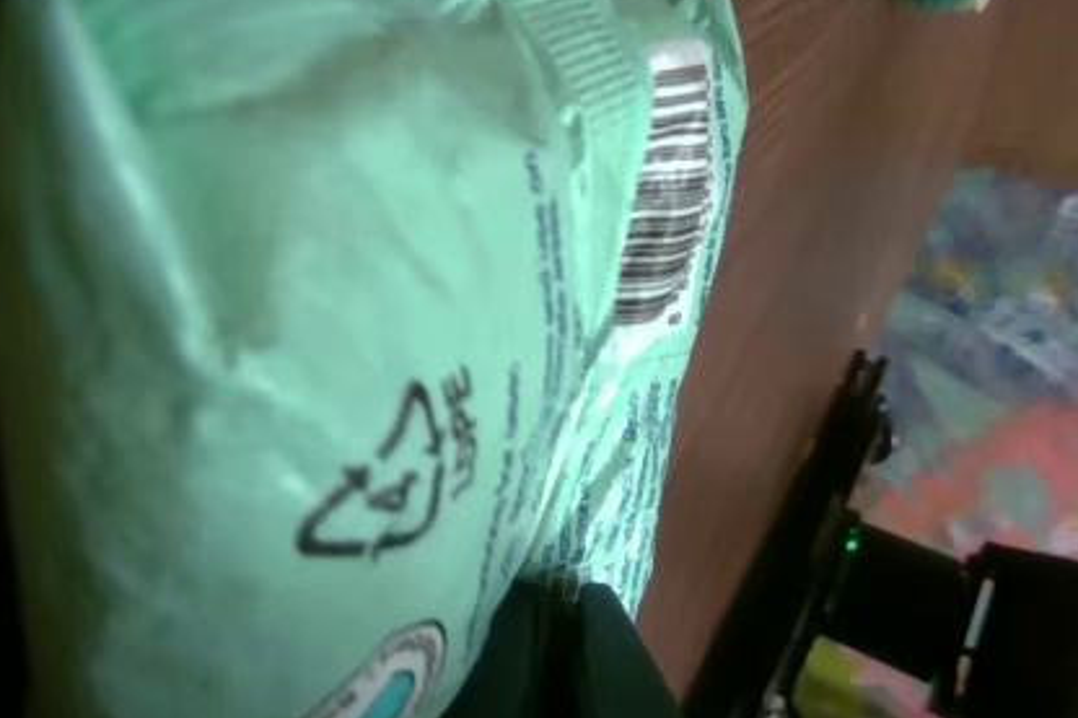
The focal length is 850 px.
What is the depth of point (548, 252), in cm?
6.6
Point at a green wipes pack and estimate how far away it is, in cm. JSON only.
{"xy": [364, 128], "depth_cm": 5.0}
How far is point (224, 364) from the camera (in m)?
0.045
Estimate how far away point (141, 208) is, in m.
0.043
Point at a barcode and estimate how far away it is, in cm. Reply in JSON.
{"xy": [675, 182], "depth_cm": 8.4}
